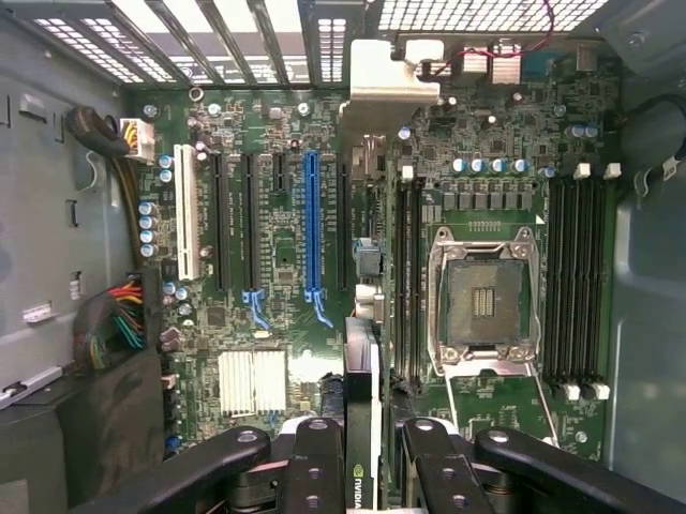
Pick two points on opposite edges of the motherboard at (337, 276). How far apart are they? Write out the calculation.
Physical span ≈ 30.3 cm
Endpoints: (164, 287), (610, 260)
Span in the image = √((610 - 164)² + (287 - 260)²) = 447 px
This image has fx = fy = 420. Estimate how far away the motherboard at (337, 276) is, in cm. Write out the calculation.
Depth = focal length × physical span / span in the image = 420 × 30.3 / 447 = 28.5 cm
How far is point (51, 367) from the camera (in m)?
0.201
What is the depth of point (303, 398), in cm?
29.1
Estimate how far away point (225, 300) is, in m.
0.285
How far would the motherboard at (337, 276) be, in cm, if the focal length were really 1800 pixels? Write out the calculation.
Depth = focal length × physical span / span in the image = 1800 × 30.3 / 447 = 122.0 cm
